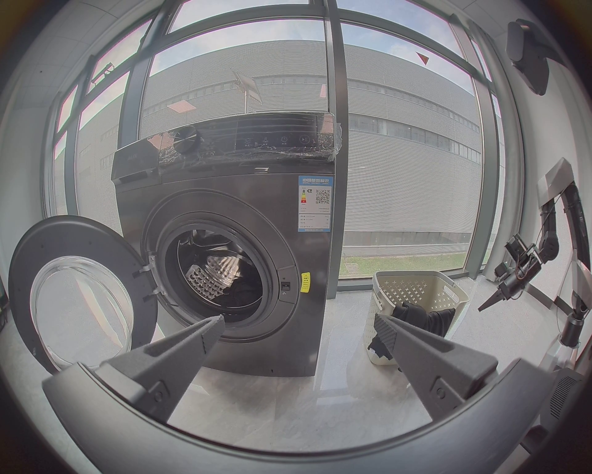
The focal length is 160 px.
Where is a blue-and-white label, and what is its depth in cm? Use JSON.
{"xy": [315, 190], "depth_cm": 30.0}
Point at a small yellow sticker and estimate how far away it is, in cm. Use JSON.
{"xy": [305, 287], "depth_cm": 36.5}
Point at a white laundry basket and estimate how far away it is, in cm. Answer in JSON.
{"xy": [430, 290], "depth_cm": 62.1}
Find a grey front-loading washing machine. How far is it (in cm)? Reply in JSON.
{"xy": [225, 203], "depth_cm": 31.0}
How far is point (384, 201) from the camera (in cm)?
94.8
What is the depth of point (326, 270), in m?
0.355
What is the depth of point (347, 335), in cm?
71.8
